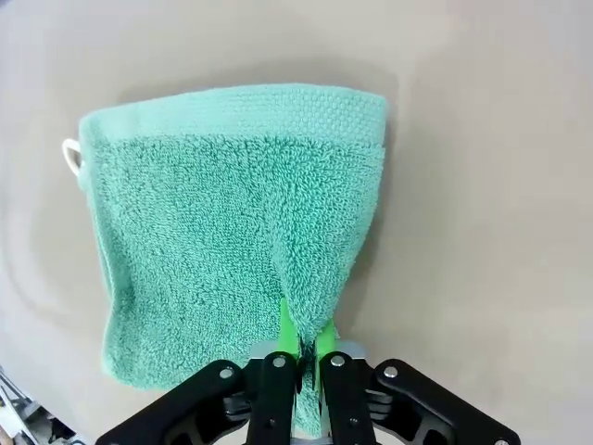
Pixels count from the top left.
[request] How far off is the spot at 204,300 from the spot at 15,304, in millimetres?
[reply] Somewhere around 363 millimetres.
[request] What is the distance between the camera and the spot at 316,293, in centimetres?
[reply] 12.6 centimetres or so.
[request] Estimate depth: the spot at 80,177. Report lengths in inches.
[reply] The spot at 80,177 sits about 6.2 inches away.
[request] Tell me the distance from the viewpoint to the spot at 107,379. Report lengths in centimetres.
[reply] It's roughly 27.6 centimetres from the lens.
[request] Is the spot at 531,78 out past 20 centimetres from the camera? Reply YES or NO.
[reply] NO
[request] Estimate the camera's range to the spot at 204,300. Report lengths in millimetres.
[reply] It's 158 millimetres away.
